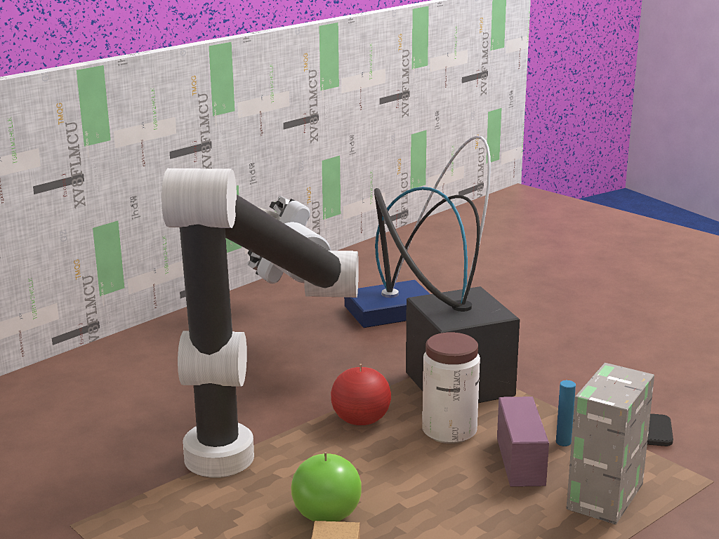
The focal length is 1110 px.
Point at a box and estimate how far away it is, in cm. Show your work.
Location: (609, 442)
Endpoints: (600, 519), (616, 365)
Size in the image = sqrt((616 - 600)^2 + (519 - 365)^2) = 155 px
Real size: about 17.5 cm
Depth = focal length * real size / size in the image = 1110 * 17.5 / 155 = 125.3 cm
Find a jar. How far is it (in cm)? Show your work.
Location: (451, 387)
Endpoints: (449, 443), (452, 333)
Size in the image = sqrt((452 - 449)^2 + (443 - 333)^2) = 110 px
Real size: about 14.0 cm
Depth = focal length * real size / size in the image = 1110 * 14.0 / 110 = 141.3 cm
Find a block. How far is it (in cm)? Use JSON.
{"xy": [522, 441], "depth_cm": 130.3}
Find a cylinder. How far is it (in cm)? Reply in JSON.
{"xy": [565, 413], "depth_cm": 139.1}
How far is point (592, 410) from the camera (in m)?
1.220
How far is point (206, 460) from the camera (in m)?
1.335
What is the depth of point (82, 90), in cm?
157.2
